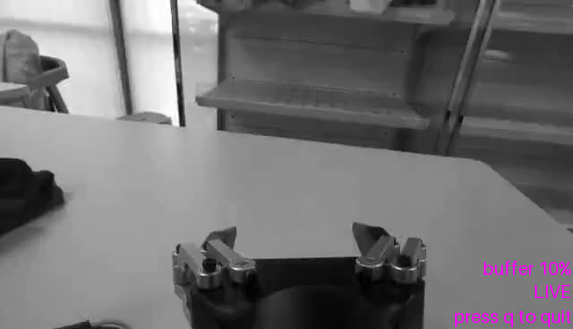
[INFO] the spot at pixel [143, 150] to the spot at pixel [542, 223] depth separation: 0.115 m.
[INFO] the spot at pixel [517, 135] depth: 1.099 m.
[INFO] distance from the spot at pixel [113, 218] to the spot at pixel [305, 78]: 1.244 m.
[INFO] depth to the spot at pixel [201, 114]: 1.787 m.
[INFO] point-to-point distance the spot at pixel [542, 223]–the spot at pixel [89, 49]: 2.231 m.
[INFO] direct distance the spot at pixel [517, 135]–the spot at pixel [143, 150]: 1.257 m.
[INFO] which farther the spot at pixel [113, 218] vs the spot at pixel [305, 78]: The spot at pixel [305, 78].
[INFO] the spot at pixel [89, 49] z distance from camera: 1.779 m.
